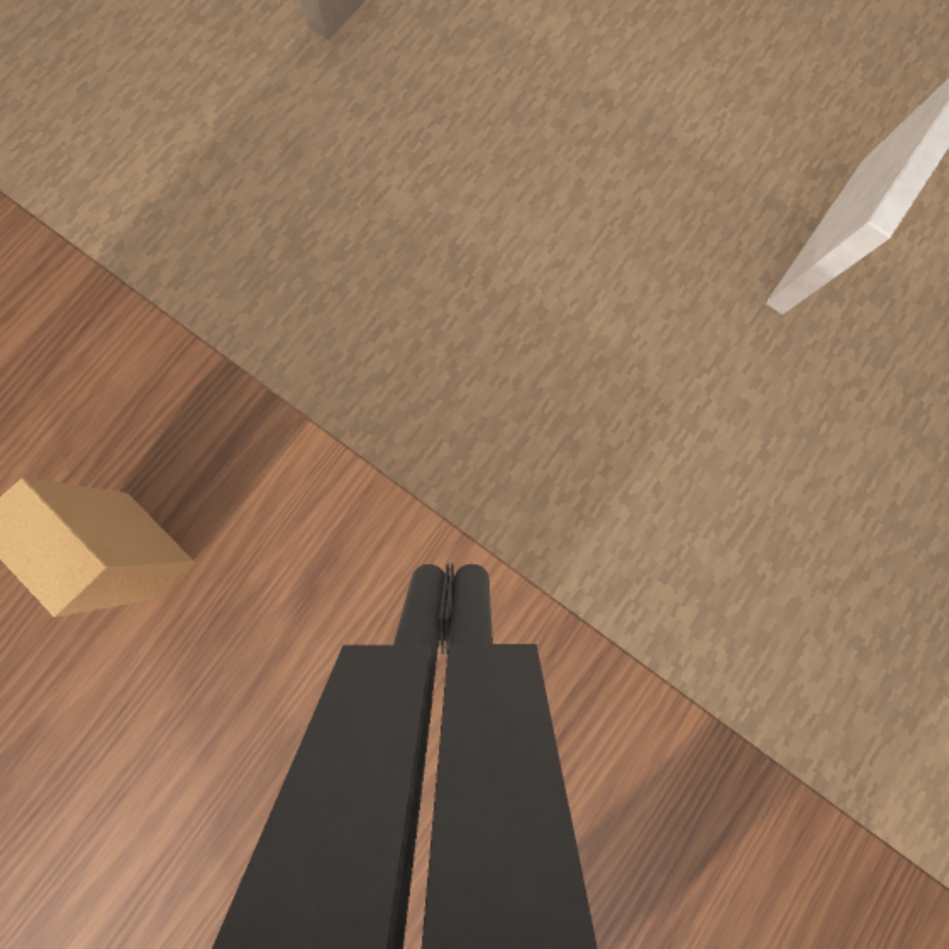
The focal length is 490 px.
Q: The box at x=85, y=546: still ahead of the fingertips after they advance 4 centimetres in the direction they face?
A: Yes.
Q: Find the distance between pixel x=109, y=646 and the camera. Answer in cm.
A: About 36.3 centimetres.
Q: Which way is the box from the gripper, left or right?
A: Left.
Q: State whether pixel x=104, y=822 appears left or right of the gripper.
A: Left.
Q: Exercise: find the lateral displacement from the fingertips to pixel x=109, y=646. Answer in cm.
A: Left by 26.0 centimetres.
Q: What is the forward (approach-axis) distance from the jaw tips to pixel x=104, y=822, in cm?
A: About 10.1 centimetres.
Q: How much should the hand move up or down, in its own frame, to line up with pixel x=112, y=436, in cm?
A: Up by 1.4 centimetres.
